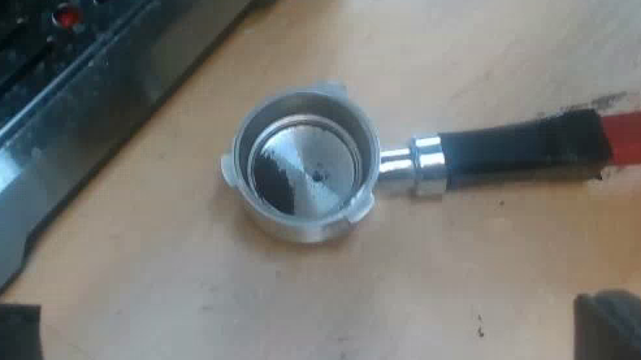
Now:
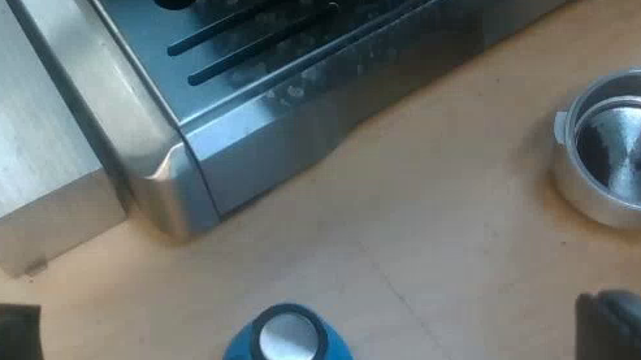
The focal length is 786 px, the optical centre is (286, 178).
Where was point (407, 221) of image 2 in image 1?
[124, 308]
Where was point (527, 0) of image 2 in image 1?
[165, 57]
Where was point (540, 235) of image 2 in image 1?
[255, 274]
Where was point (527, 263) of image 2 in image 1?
[250, 305]
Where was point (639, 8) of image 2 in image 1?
[286, 28]
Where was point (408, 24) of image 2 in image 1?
[45, 119]
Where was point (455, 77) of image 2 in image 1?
[134, 147]
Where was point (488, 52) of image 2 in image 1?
[159, 113]
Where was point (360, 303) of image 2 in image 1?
out of view
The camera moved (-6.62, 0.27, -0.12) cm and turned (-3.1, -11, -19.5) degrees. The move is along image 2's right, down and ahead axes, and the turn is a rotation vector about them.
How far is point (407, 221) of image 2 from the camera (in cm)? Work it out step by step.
In image 1: (124, 308)
Lens distortion: small
Without the rotation = (124, 308) rotated by (3.1, 11, 19.5) degrees = (249, 228)
Shift in x = 249 - 407 = -158 px
Pixels from centre = 249 - 286 = -37 px
Depth = (focal length * move right - pixels from centre * move ahead) / shift = (786 * (-6.62) - (-37) * (-0.12)) / (-158) = (-5203.32 - 4.44) / (-158) = -5207.76 / (-158) = 33.0 cm
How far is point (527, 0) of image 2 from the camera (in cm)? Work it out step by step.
In image 1: (165, 57)
Lens distortion: small
Without the rotation = (165, 57) rotated by (3.1, 11, 19.5) degrees = (368, 6)
Shift in x = 368 - 527 = -159 px
Pixels from centre = 368 - 286 = 82 px
Depth = (focal length * move right - pixels from centre * move ahead) / shift = (786 * (-6.62) - 82 * (-0.12)) / (-159) = (-5203.32 - (-9.84)) / (-159) = -5193.48 / (-159) = 32.7 cm
